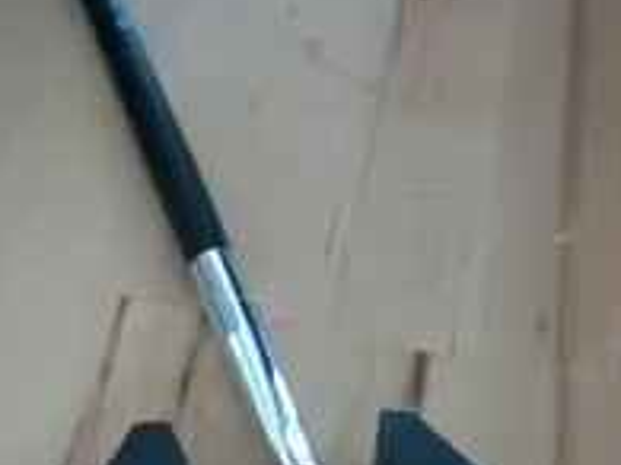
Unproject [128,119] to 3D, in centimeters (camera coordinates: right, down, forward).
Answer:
(-2.9, -1.8, 16.2)

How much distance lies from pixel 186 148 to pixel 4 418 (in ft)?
0.163

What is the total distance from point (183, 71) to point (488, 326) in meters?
0.063

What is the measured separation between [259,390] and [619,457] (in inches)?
1.81

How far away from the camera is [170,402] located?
0.136m

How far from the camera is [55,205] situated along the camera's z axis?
0.155 metres

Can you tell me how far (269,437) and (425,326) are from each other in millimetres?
29

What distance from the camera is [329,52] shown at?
17.3 cm

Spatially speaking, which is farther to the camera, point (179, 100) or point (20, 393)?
point (179, 100)

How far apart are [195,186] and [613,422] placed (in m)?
0.066

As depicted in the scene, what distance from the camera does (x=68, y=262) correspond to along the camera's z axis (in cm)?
14.9

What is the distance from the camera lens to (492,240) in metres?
0.156

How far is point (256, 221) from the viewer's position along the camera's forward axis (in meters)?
0.155

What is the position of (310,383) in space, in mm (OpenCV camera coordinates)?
(0, 20, 139)

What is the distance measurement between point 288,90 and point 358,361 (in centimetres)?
4.9

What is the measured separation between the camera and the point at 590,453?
0.444ft

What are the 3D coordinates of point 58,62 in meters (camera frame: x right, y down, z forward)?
(-0.042, -0.028, 0.169)

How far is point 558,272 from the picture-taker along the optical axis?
0.504 feet

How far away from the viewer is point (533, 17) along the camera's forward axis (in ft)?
0.589
